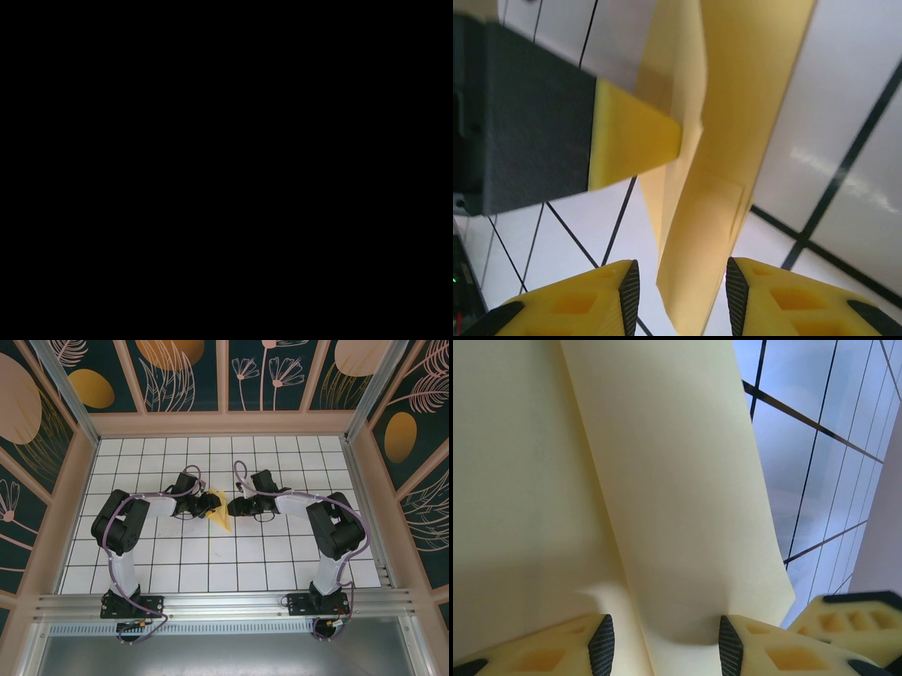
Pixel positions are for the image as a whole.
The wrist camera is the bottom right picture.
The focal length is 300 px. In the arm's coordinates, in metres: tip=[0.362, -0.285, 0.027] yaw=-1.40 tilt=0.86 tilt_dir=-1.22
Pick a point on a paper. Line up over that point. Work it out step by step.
Paper: at (671, 489)
Spot straight below the gripper: (648, 617)
Offset right in the picture ~ 0.008 m
Offset up in the picture ~ 0.042 m
Picture right, in the arm's axes = (cos(yaw), sin(yaw)) = (cos(-1.40), sin(-1.40)) = (0.170, -0.985)
Picture up, in the arm's axes = (-sin(yaw), cos(yaw)) = (0.985, 0.170)
Move = offset right * picture right + offset up * picture up = 0.008 * (0.170, -0.985) + 0.042 * (0.985, 0.170) = (0.043, -0.001) m
New position = tip + move = (0.362, -0.285) + (0.043, -0.001) = (0.405, -0.286) m
Distance to move = sqrt(0.043**2 + (-0.001)**2) = 0.043 m
Lined up before the move (within 0.02 m)? 0.043 >= 0.02, so no
